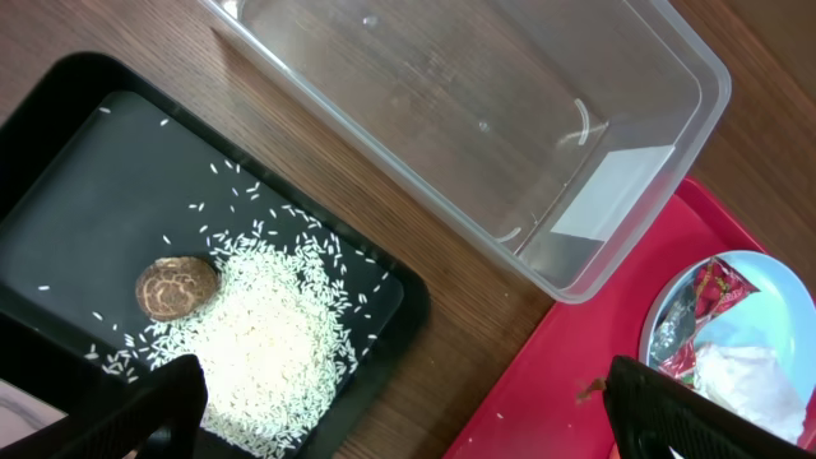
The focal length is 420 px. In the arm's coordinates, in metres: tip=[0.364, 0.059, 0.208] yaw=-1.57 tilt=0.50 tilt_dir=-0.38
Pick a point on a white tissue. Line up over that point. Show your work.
White tissue: pixel (741, 380)
Where the gripper would land: (347, 276)
Offset right in the image ≈ 0.316 m
Offset up in the image ≈ -0.084 m
Image right, in the arm's axes = (cos(yaw), sin(yaw)) = (cos(-1.57), sin(-1.57)) = (0.001, -1.000)
Image up, in the arm's axes = (-sin(yaw), cos(yaw)) = (1.000, 0.001)
Move = offset right · image right + offset up · image up = 0.316 · (0.001, -1.000) + (-0.084) · (1.000, 0.001) = (-0.084, -0.316) m
New position = tip + move = (0.364, 0.059) + (-0.084, -0.316) = (0.280, -0.257) m
Distance to move = √((-0.084)² + (-0.316)²) = 0.327 m
Lined up before moving (within 0.02 m)? 0.327 ≥ 0.02, so no
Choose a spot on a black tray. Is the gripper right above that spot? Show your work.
Black tray: pixel (106, 172)
Where the gripper would land: (347, 276)
Offset right in the image ≈ -0.162 m
Offset up in the image ≈ 0.071 m
Image right, in the arm's axes = (cos(yaw), sin(yaw)) = (cos(-1.57), sin(-1.57)) = (0.001, -1.000)
Image up, in the arm's axes = (-sin(yaw), cos(yaw)) = (1.000, 0.001)
Move = offset right · image right + offset up · image up = -0.162 · (0.001, -1.000) + 0.071 · (1.000, 0.001) = (0.071, 0.162) m
New position = tip + move = (0.364, 0.059) + (0.071, 0.162) = (0.435, 0.221) m
Distance to move = √(0.071² + 0.162²) = 0.177 m
Lined up (within 0.02 m)? 0.177 ≥ 0.02, so no
